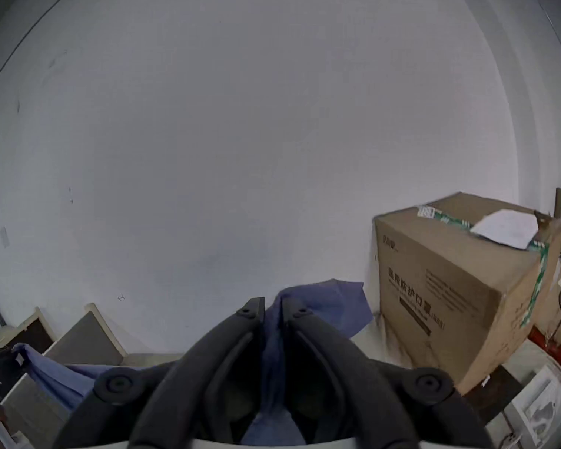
I'm trying to figure out if pixel <274, 292> or pixel <156, 120> is closer to the camera. Which? Return JSON.
=> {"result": "pixel <156, 120>"}
I'm trying to figure out if pixel <175, 56> or pixel <153, 292> is closer to the camera. Which? Return JSON.
=> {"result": "pixel <175, 56>"}
I'm trying to figure out if pixel <302, 85> or pixel <445, 230> is closer to the camera. Which? Return JSON.
=> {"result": "pixel <445, 230>"}
dist pixel <302, 85> to pixel <175, 56> in inches? Round it. Return JSON.
=> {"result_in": 21}
Give the depth of pixel <293, 178> relative to the camera. [inches] Round it. Return JSON.
=> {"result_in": 30}
Let me check the distance from pixel <156, 120> to pixel <274, 292>. [inches] Round it. Return JSON.
=> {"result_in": 34}
Say how far pixel <445, 230> is from pixel <293, 178>. [inches] Round it. Return JSON.
=> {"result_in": 22}
